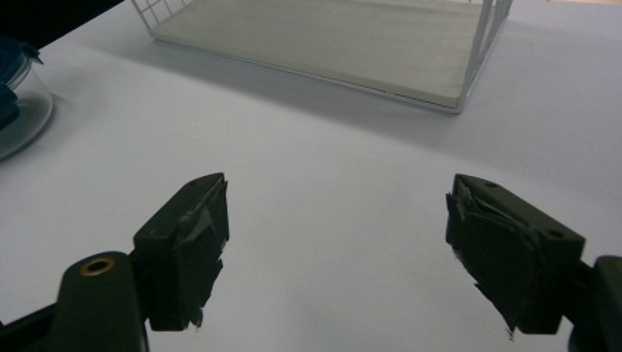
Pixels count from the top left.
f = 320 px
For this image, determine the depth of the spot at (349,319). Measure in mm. Close to 174 mm.
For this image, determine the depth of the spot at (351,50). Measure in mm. Close to 308 mm.
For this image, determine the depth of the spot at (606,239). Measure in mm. Close to 176 mm.
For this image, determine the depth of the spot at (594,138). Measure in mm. Close to 218 mm.
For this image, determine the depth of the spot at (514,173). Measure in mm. Close to 211 mm.
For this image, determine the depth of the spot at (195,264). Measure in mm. Close to 76 mm.
